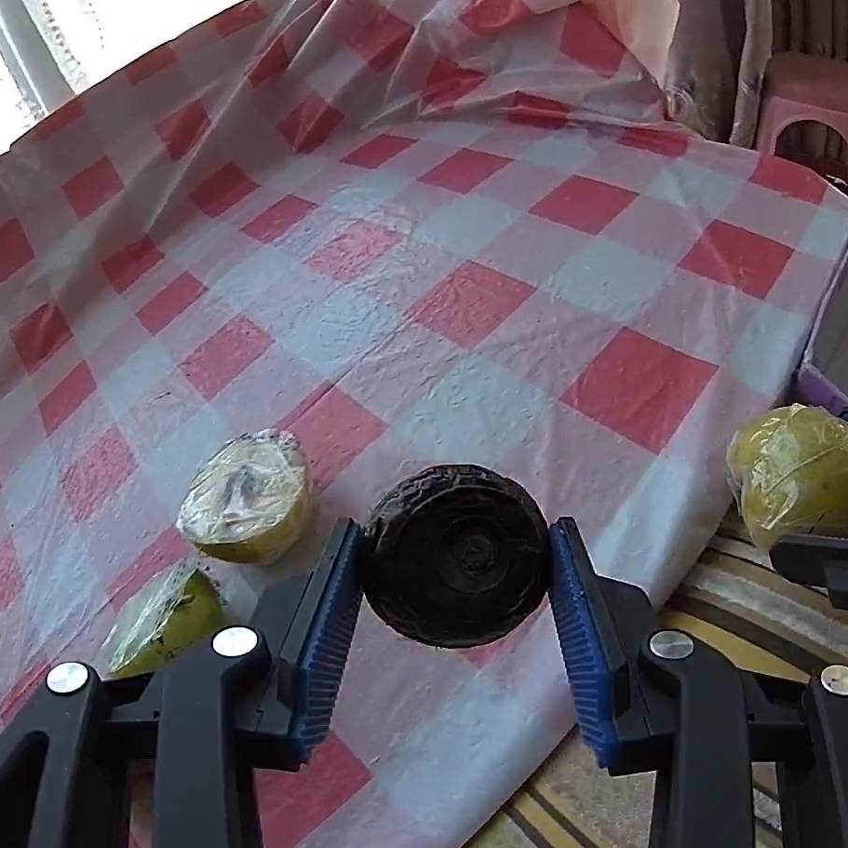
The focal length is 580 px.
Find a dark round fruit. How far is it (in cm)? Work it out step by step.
Pixel: (457, 539)
Edge pixels: (455, 465), (455, 647)
Size in the image = 647 - 465 = 182 px
Physical size ≈ 3.8 cm
Distance = focal length · physical size / size in the image = 580 · 3.8 / 182 = 12.1 cm
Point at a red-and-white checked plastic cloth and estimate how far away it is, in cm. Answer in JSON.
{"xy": [400, 211], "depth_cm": 40.2}
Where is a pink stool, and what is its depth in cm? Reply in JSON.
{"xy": [835, 93], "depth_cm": 88.2}
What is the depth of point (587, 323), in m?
0.289
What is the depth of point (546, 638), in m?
0.195
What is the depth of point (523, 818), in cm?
15.2
